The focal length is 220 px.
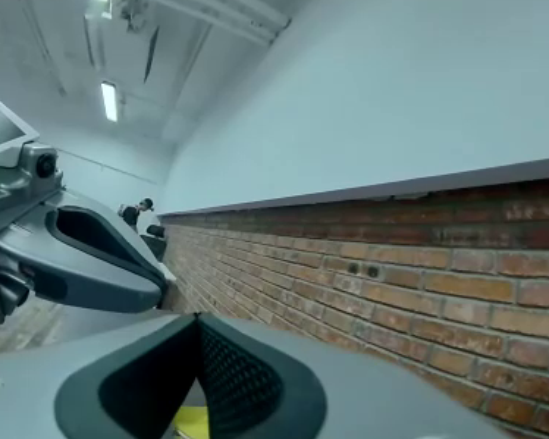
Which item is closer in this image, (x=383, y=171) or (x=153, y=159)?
(x=383, y=171)

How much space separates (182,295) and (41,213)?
2.14m

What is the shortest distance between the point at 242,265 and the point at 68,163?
454.6 centimetres

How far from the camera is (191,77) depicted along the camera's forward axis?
7.808 ft

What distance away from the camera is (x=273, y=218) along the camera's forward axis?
1220mm

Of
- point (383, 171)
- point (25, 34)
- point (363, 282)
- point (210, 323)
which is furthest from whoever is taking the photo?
point (25, 34)

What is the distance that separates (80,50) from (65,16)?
0.67 meters

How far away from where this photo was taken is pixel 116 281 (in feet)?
0.33

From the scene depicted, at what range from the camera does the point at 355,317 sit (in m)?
0.71

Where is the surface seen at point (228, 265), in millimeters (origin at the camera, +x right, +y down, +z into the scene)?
(-298, 309, 1455)

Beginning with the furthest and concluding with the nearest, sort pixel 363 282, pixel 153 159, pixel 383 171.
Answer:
pixel 153 159, pixel 363 282, pixel 383 171

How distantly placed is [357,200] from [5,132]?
0.90 metres

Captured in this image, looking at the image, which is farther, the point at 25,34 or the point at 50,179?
the point at 25,34

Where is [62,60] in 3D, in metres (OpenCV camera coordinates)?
(-3.213, -2.641, 1.950)

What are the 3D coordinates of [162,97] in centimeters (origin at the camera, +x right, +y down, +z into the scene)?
(-165.2, -193.6, 284.4)

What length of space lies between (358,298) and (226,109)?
78.72 inches

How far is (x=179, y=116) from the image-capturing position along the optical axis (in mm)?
3326

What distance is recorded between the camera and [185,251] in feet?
7.54

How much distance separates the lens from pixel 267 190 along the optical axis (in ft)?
3.52

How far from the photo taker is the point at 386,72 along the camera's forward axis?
65.4 centimetres

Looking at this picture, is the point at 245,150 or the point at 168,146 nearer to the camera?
the point at 245,150

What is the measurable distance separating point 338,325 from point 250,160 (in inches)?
38.61

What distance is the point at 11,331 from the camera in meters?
0.83
